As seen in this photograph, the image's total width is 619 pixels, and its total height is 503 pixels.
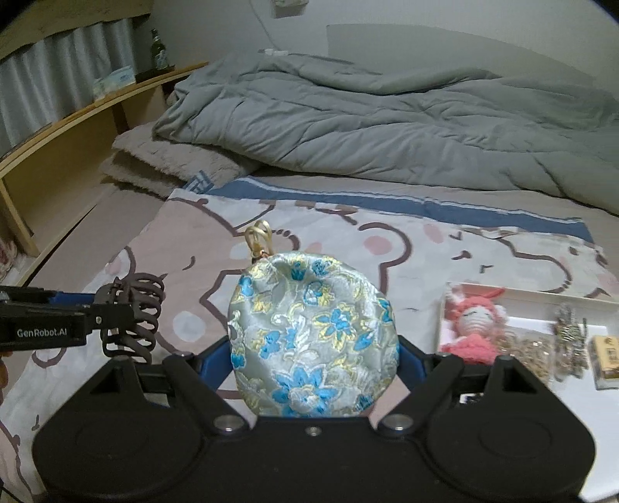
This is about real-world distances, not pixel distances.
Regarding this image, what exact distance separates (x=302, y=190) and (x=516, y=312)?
0.48 m

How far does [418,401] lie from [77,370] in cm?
47.8

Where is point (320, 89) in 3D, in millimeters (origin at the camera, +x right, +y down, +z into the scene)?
(12, -549, 757)

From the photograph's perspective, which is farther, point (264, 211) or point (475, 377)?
point (264, 211)

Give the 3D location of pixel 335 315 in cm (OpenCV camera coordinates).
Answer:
(0.8, 2.0, 12.1)

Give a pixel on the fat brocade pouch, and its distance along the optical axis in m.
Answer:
(313,336), 0.117 m

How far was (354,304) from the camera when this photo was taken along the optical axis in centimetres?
12.2

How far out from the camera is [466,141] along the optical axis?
580mm

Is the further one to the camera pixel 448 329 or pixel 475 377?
pixel 448 329

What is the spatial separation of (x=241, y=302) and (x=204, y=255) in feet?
1.34

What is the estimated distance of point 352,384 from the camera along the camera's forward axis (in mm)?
109

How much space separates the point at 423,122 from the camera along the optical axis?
25.93 inches

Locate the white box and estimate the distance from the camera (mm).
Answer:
[541,300], 296 mm

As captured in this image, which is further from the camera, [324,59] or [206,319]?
[324,59]

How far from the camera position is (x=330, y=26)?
818 millimetres

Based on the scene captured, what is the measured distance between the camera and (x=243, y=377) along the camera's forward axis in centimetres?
11.1

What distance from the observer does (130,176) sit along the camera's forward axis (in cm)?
69.6

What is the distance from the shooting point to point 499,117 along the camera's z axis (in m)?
0.61

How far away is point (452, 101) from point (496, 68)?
0.35 meters
